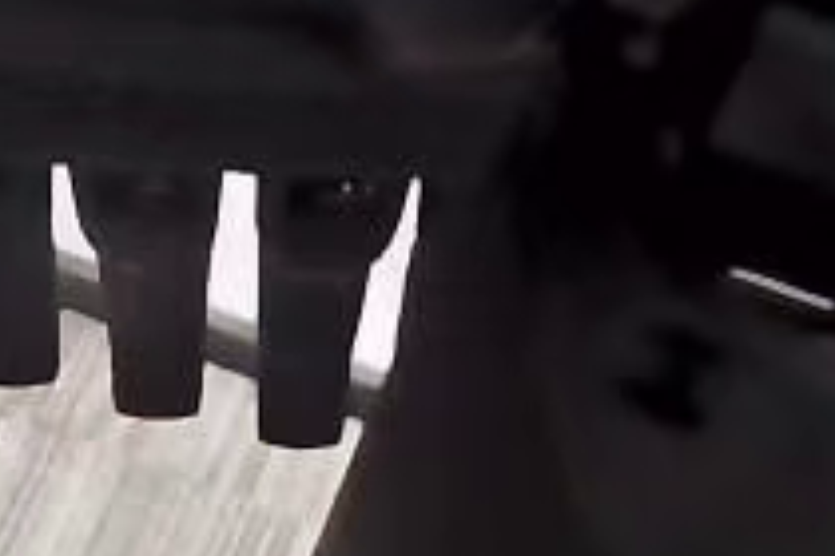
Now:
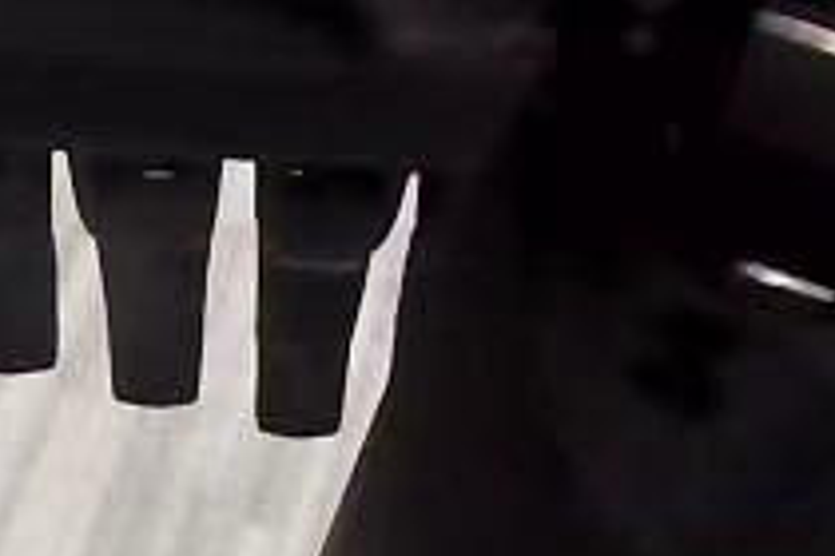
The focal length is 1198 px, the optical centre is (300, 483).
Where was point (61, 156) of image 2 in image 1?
on the gripper
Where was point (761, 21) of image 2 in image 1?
on the gripper
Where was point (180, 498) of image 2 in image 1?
moved
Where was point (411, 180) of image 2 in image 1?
on the gripper
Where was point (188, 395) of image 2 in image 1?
on the gripper
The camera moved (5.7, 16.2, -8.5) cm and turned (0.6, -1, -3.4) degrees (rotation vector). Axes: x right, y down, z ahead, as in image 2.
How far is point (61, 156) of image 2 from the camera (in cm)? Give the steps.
Match in image 1: it moves with the camera, so can't triangulate
Estimated depth ≈ 6.3 cm
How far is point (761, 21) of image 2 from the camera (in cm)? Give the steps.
Match in image 1: it moves with the camera, so can't triangulate
Estimated depth ≈ 6.5 cm
